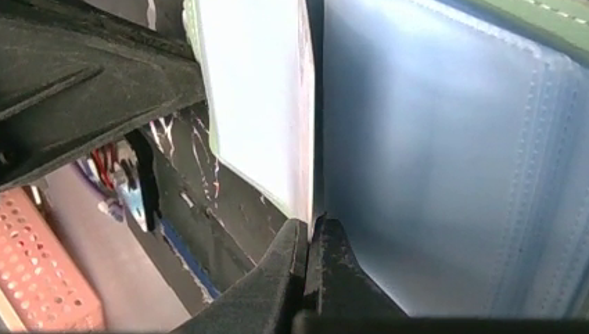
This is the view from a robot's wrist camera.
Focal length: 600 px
- From this vantage point, how far off is the spot at pixel x=197, y=183 in metres? Round it.
= 0.28
- I want to know how far the spot at pixel x=322, y=178 is from the camera. Use metres. Round it.
= 0.15
- From this vantage point, how far off is the spot at pixel x=17, y=212 in metres? Round it.
= 0.78
- In three-dimensional space, how far apart are the spot at pixel x=17, y=212 and the spot at pixel x=322, y=178 in metres? Round it.
= 0.72
- Estimate how far from the lens the spot at pixel x=424, y=101 is. Use metres. Round it.
= 0.11
- Depth of the spot at pixel x=340, y=74 from the viewer in metres? Round it.
= 0.13
- Verify: the spot at pixel x=409, y=324 has smaller depth from the camera than the spot at pixel x=275, y=329.
= Yep
